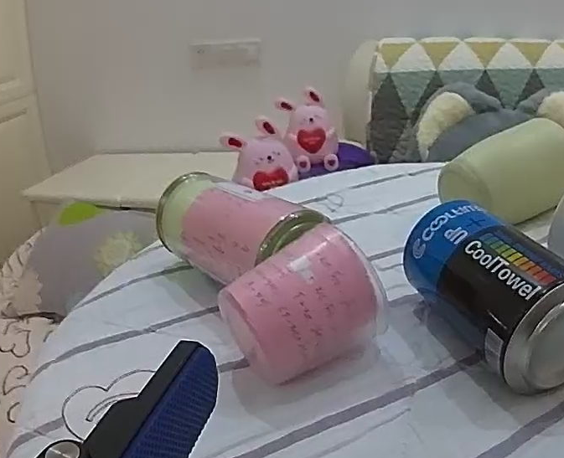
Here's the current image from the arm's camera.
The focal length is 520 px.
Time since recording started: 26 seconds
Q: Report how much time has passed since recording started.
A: 26 seconds have passed since recording started.
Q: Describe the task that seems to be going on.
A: A gripper seems to be handling or picking up containers lying on a striped cloth-covered surface.
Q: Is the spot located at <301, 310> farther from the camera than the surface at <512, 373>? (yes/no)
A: Yes.
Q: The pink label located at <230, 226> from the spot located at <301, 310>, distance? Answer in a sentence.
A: Between the pink label located at <230, 226> and the spot located at <301, 310>, the distance is 9.1 cm.
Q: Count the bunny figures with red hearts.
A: There are two bunny figures with red hearts.
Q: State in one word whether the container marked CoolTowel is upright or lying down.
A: Lying
